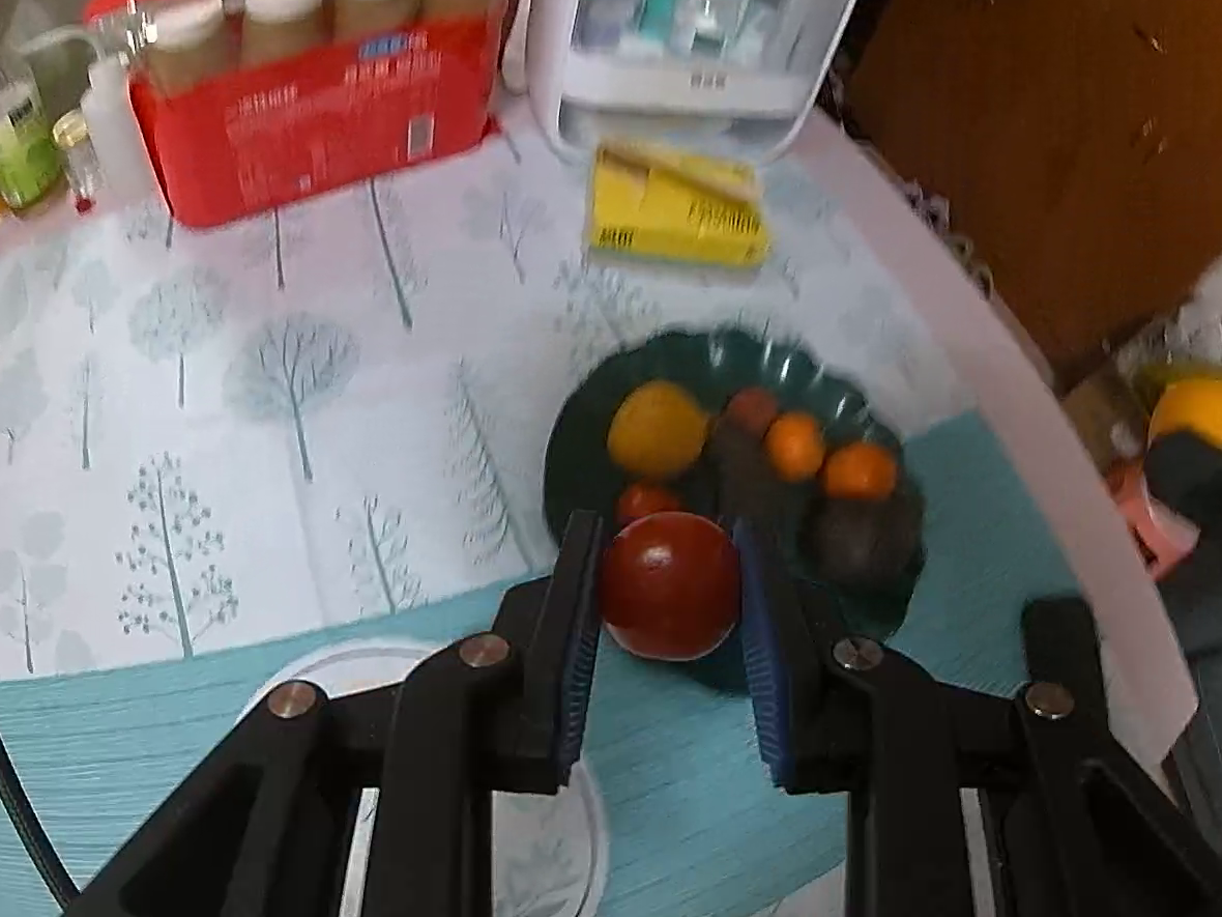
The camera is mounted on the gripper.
In a re-render with exponential distance fog, which would show weaker contrast, the avocado or the red tomato at [669, 584]? Return JSON. Answer: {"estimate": "the avocado"}
Suppose one were moved onto the camera's line of sight to the other, both keeping their distances. Which of the red tomato at [669, 584] or the yellow tissue pack would be blocked? Return JSON. Answer: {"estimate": "the yellow tissue pack"}
Sweeping your eyes across from the left edge, would the wooden cabinet at [1130, 64] be seen after or before the midpoint? Return JSON. Answer: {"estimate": "after"}
Would a line sliding down from the top of the photo reach the yellow tissue pack before the avocado? Return JSON. Answer: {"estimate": "yes"}
From the viewpoint of someone facing the lens, which side is the yellow citrus on when compared to the avocado, left or right? Return JSON. Answer: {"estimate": "right"}
If the photo is rotated 180 degrees, on which side of the yellow citrus does the avocado appear, left or right? Return JSON. Answer: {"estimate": "left"}
